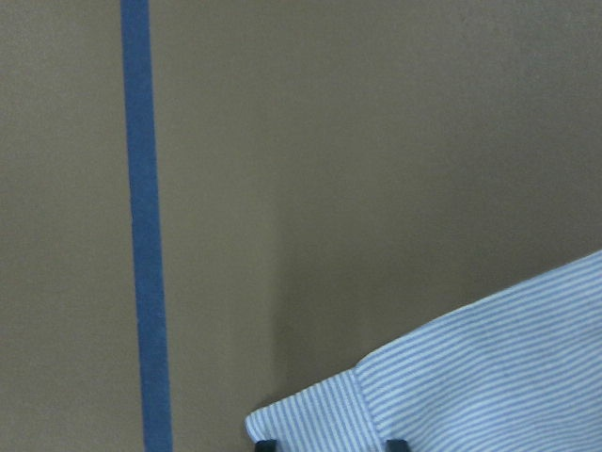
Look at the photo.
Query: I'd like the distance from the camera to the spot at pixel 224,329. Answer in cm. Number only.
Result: 16.0
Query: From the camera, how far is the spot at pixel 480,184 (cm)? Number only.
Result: 16.9
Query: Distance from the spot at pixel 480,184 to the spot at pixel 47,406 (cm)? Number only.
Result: 17.8
